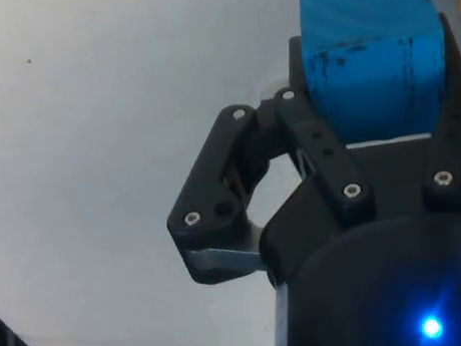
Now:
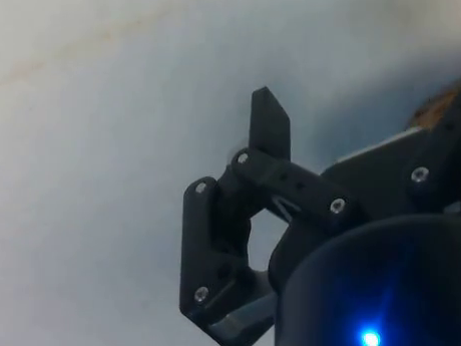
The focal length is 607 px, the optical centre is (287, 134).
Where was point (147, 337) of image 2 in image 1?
out of view
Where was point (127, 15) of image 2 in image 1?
out of view
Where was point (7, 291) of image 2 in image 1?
out of view
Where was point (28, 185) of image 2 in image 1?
out of view
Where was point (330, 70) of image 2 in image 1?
out of view
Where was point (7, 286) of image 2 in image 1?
out of view
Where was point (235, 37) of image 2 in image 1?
out of view
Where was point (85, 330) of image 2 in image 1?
out of view
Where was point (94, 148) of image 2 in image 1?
out of view
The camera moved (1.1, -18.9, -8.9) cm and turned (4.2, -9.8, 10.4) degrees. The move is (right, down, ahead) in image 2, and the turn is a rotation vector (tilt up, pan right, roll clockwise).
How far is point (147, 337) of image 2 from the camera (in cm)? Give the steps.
Match in image 1: out of view, so can't triangulate
Depth by eye ≈ 46.5 cm
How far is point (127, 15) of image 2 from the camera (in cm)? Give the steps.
Match in image 1: out of view, so can't triangulate
Depth by eye ≈ 30.1 cm
